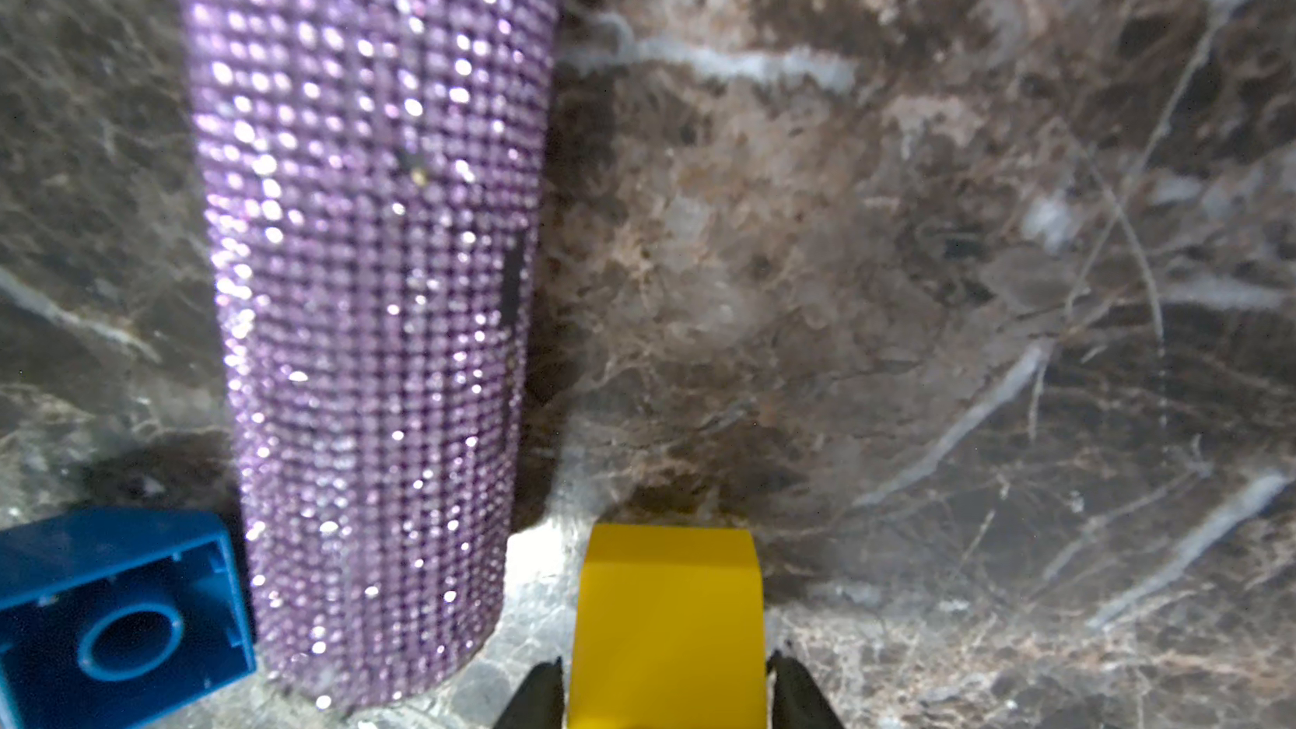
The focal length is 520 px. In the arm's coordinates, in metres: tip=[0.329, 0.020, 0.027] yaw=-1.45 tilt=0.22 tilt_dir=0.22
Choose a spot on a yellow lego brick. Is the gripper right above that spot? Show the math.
Yellow lego brick: pixel (667, 704)
Where the gripper would land: (661, 687)
Error right in the picture ~ 0.002 m
Error up in the picture ~ 0.007 m, ignoring height (the point only appears below the landing spot because of the viewpoint)
Picture right, in the arm's axes = (cos(yaw), sin(yaw)) = (cos(-1.45), sin(-1.45)) = (0.121, -0.993)
Picture up, in the arm's axes = (-sin(yaw), cos(yaw)) = (0.993, 0.121)
Move = error right * picture right + error up * picture up = 0.002 * (0.121, -0.993) + 0.007 * (0.993, 0.121) = (0.007, -0.001) m
New position = tip + move = (0.329, 0.020) + (0.007, -0.001) = (0.336, 0.019) m
Length of the move = sqrt(0.007**2 + (-0.001)**2) = 0.007 m
Lined up (within 0.02 m)? 0.007 < 0.02, so yes
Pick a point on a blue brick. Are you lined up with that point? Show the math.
Blue brick: pixel (107, 623)
Where the gripper would land: (661, 687)
Error right in the picture ~ -0.098 m
Error up in the picture ~ 0.011 m
Picture right, in the arm's axes = (cos(yaw), sin(yaw)) = (cos(-1.45), sin(-1.45)) = (0.121, -0.993)
Picture up, in the arm's axes = (-sin(yaw), cos(yaw)) = (0.993, 0.121)
Move = error right * picture right + error up * picture up = -0.098 * (0.121, -0.993) + 0.011 * (0.993, 0.121) = (-0.001, 0.099) m
New position = tip + move = (0.329, 0.020) + (-0.001, 0.099) = (0.328, 0.119) m
Length of the move = sqrt((-0.001)**2 + 0.099**2) = 0.099 m
Lined up (within 0.02 m)? 0.099 >= 0.02, so no
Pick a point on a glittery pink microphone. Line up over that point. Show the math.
Glittery pink microphone: pixel (372, 23)
Where the gripper would land: (661, 687)
Error right in the picture ~ -0.026 m
Error up in the picture ~ 0.091 m
Picture right, in the arm's axes = (cos(yaw), sin(yaw)) = (cos(-1.45), sin(-1.45)) = (0.121, -0.993)
Picture up, in the arm's axes = (-sin(yaw), cos(yaw)) = (0.993, 0.121)
Move = error right * picture right + error up * picture up = -0.026 * (0.121, -0.993) + 0.091 * (0.993, 0.121) = (0.087, 0.037) m
New position = tip + move = (0.329, 0.020) + (0.087, 0.037) = (0.416, 0.057) m
Length of the move = sqrt(0.087**2 + 0.037**2) = 0.095 m
Lined up to begin with (within 0.02 m)? 0.095 >= 0.02, so no
